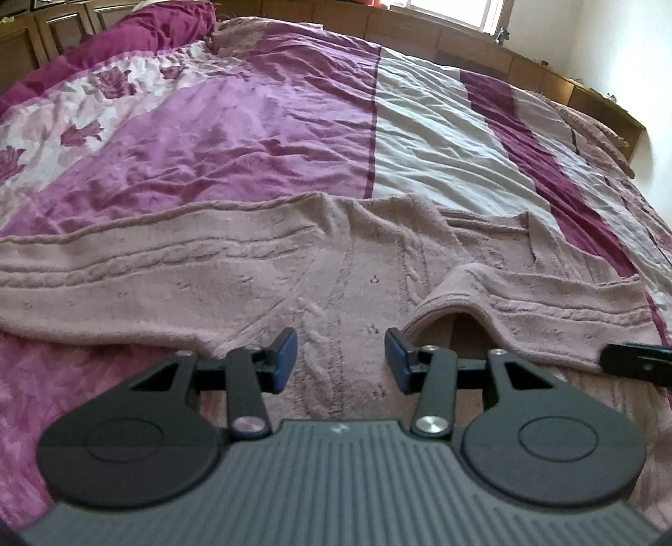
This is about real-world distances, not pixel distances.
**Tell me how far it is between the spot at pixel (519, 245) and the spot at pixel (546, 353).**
roughly 16.0 centimeters

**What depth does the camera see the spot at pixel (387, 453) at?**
roughly 5.1 centimeters

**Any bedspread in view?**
yep

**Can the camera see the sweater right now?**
yep

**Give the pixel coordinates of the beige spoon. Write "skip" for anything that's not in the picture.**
skip

